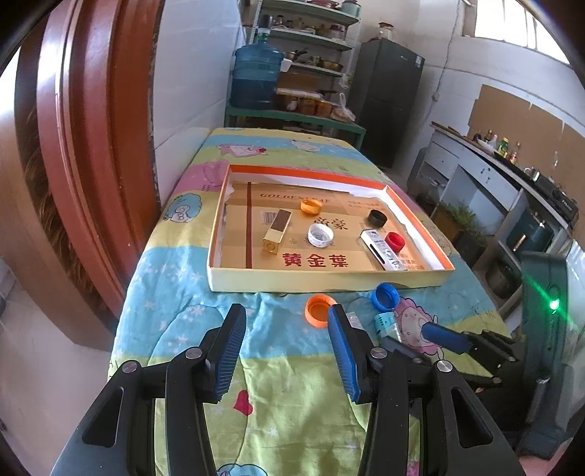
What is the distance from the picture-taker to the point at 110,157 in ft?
0.554

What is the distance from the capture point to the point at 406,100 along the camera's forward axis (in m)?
1.732

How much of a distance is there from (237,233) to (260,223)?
0.033m

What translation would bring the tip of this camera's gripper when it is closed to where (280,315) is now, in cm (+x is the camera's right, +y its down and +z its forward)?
(-0.6, 2.3, 6.4)

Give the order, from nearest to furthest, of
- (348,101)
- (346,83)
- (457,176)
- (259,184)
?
1. (259,184)
2. (457,176)
3. (346,83)
4. (348,101)

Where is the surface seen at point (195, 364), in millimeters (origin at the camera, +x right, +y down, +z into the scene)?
(-33, 40, 69)

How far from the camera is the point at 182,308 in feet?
0.593

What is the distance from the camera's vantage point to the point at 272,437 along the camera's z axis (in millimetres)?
117

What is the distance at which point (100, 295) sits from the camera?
0.327 meters

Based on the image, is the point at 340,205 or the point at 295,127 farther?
the point at 295,127

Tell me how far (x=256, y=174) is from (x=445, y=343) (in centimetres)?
35.3

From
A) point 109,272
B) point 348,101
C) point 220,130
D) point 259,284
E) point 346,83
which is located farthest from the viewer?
point 348,101

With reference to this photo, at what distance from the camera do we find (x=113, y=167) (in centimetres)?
17.8

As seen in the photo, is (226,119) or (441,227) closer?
(226,119)

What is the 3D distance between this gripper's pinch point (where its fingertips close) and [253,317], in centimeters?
7.0

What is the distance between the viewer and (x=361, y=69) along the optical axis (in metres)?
1.647

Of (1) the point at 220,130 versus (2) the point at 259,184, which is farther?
(1) the point at 220,130

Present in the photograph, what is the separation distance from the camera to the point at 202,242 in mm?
244

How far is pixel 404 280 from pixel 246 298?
174 millimetres

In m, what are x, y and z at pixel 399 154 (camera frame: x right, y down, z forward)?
(1.289, -1.121, 2.231)

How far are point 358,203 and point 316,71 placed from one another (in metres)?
2.221

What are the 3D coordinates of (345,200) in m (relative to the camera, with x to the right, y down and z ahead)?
(0.099, -0.088, 0.377)

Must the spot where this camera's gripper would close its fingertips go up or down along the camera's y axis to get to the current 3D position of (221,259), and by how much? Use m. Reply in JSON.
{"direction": "up", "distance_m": 0.026}

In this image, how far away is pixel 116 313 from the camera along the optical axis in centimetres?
35.1

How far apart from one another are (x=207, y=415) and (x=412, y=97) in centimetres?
271.3

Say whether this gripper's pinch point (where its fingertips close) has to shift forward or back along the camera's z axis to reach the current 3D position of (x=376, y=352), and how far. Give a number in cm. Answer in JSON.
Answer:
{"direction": "back", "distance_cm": 5.4}

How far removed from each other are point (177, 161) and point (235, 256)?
10.40 inches
